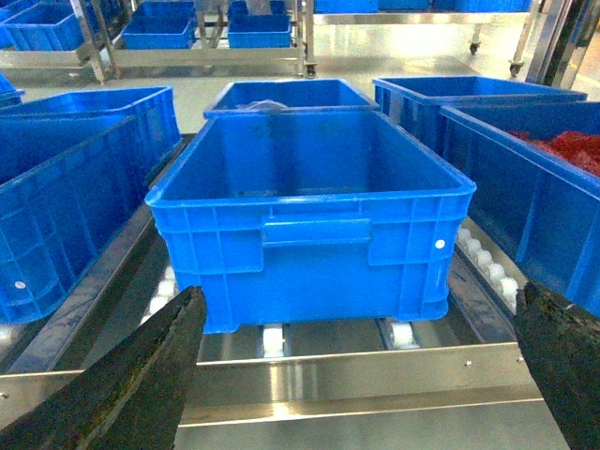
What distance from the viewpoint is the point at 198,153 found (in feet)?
1.786

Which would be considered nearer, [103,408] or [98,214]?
[103,408]

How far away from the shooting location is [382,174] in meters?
0.688

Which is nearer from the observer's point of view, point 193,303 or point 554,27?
point 193,303

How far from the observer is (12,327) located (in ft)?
1.466

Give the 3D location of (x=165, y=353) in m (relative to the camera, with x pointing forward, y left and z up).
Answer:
(0.078, 0.030, -0.025)

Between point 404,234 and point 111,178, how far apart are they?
525mm

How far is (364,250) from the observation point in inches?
15.48

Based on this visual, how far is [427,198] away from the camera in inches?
14.39

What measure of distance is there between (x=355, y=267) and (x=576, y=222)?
0.273 metres

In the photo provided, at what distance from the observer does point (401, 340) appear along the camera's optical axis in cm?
42.9

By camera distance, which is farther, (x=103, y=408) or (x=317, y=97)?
(x=317, y=97)

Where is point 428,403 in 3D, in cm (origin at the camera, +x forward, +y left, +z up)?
(42.8, -13.9, -19.6)

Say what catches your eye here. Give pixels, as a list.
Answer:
- blue crate [310,205]

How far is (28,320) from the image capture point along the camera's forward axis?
44.5 cm

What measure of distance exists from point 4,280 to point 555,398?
0.523 m

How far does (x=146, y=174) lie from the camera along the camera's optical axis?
32.66 inches

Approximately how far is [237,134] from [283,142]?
0.094m
